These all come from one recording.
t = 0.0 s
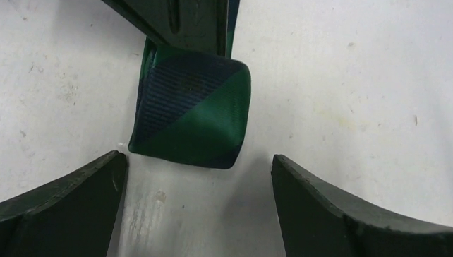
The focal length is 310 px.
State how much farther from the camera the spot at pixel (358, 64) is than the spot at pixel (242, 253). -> about 4.4 cm
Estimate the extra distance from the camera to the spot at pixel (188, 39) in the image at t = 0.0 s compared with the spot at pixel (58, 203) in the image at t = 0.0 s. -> about 5.8 cm
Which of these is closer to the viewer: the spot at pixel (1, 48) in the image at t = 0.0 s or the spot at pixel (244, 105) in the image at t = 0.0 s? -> the spot at pixel (244, 105) in the image at t = 0.0 s
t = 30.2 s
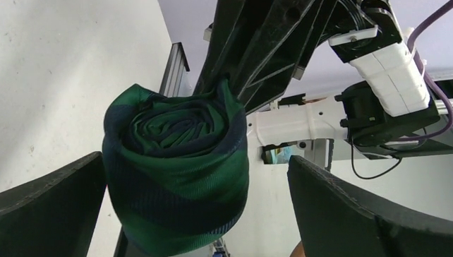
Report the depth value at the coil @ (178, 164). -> about 10.4 cm
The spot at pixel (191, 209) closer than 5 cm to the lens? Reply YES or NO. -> NO
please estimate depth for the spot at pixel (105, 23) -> about 41.3 cm
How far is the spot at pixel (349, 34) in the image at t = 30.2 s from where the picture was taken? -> about 27.8 cm
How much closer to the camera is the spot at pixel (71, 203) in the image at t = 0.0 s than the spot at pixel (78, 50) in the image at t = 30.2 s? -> 25.6 cm
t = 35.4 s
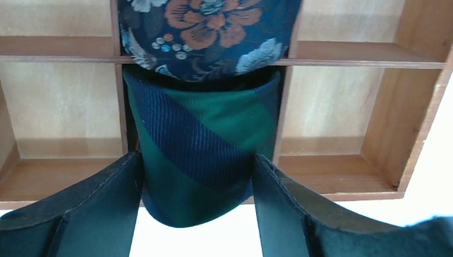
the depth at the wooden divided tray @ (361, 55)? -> about 16.7 cm
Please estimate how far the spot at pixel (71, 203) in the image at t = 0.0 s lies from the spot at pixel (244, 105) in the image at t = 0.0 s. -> about 7.6 cm
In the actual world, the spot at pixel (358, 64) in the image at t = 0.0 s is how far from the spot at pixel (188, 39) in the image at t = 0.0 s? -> about 10.9 cm
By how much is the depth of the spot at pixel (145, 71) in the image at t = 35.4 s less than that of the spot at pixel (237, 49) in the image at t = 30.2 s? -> 5.0 cm
